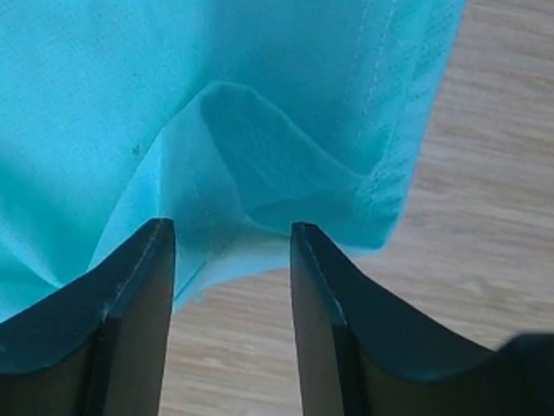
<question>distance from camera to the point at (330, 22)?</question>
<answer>The camera is 16.2 cm from the point at (330, 22).</answer>
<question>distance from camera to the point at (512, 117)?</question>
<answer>The camera is 17.5 cm from the point at (512, 117).</answer>
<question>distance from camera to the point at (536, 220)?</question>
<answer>The camera is 18.9 cm from the point at (536, 220).</answer>
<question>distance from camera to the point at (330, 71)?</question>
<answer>The camera is 16.7 cm from the point at (330, 71).</answer>
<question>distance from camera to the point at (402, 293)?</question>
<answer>The camera is 20.1 cm from the point at (402, 293).</answer>
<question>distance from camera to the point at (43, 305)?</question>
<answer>The camera is 9.1 cm from the point at (43, 305).</answer>
